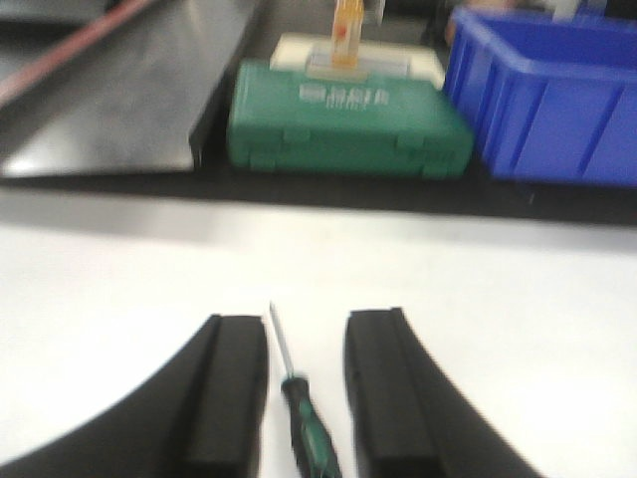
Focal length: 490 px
Which has the larger depth value, the surface at [431, 266] or the surface at [221, 359]? Return JSON.
Answer:
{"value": "surface at [431, 266]"}
Out of the surface at [554, 288] and the surface at [246, 396], which is closer in? Return JSON.
Answer:
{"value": "surface at [246, 396]"}
How far does the camera sit from the surface at [59, 229]? Give it in millimetres. A rough figure will do. Return JSON.
Answer:
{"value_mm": 597}
How far does the camera sit from the surface at [219, 229]? Give it in millimetres. A rough figure will do. Return JSON.
Answer:
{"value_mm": 623}
how far between the surface at [431, 266] and the surface at [59, 229]
Give it in millimetres. A rough figure will do. Return JSON.
Answer:
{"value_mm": 452}
What's the distance to the surface at [58, 67] from the camera position? Give it in millimetres. A rough figure will do. Return JSON.
Answer:
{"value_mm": 835}
Estimate the true distance between the surface at [58, 67] and the surface at [219, 229]. Give it in millimetres. A rough figure will do. Return JSON.
Answer:
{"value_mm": 460}
